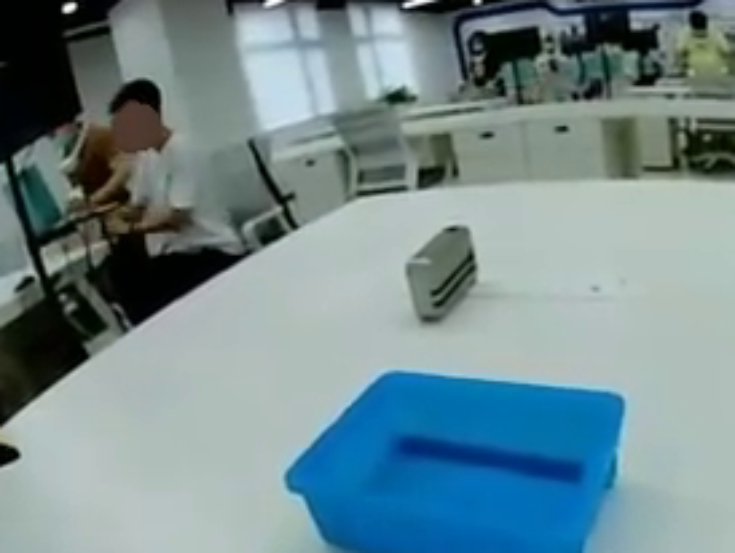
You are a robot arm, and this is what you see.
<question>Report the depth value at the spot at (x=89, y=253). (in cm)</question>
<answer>About 217.6 centimetres.</answer>
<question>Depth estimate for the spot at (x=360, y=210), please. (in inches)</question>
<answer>Approximately 47.6 inches.</answer>
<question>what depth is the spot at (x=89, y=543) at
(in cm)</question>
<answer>It's about 36.9 centimetres away.</answer>
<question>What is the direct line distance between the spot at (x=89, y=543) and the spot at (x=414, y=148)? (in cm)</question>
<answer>I get 290.8 centimetres.</answer>
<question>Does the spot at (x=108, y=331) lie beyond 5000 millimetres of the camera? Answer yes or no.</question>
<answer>No</answer>
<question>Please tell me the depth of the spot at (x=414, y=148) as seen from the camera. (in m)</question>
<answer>Maybe 3.094 metres.</answer>
